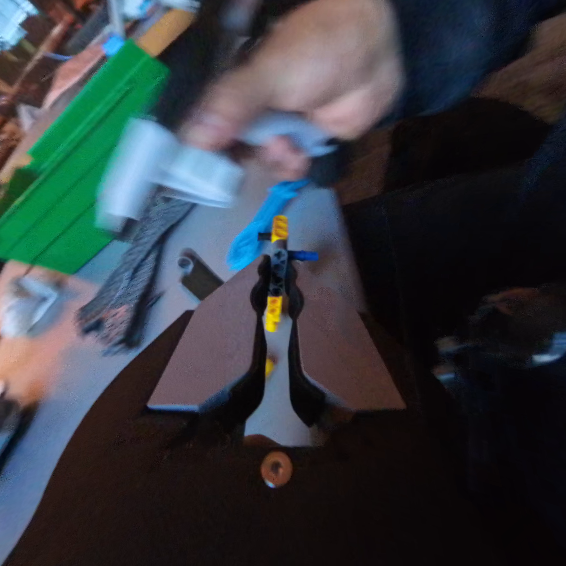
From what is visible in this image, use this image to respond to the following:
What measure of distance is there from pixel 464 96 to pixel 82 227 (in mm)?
416

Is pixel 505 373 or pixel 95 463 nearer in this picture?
pixel 95 463

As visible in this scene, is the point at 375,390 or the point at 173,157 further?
the point at 173,157

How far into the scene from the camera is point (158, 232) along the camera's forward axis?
0.954 ft

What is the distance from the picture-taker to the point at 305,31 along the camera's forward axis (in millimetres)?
125

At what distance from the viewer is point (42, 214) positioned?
306 mm

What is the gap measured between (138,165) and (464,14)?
18.9 cm

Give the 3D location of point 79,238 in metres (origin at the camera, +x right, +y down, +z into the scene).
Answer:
(-0.273, -0.059, 0.347)

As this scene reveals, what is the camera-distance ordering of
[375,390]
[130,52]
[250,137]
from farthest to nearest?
[130,52] → [250,137] → [375,390]

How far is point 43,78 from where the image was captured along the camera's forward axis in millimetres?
785

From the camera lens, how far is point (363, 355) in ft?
0.26

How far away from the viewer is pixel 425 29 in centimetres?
14.4

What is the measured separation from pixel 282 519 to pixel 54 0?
1.42 m

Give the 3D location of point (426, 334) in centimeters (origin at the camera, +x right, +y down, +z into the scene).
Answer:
(10.0, 3.6, 18.4)

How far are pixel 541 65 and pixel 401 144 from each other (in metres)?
0.83

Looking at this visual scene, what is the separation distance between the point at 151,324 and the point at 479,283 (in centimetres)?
29.7

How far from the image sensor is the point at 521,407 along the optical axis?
4.94 inches

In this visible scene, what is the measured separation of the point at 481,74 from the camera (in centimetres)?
16.3

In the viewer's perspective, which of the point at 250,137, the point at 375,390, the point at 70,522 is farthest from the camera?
the point at 250,137

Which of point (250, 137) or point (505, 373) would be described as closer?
point (505, 373)

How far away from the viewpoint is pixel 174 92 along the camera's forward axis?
0.412ft

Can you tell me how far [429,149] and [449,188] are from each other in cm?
28.4

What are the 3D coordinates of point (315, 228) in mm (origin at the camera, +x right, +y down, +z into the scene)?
(24, -42, 202)
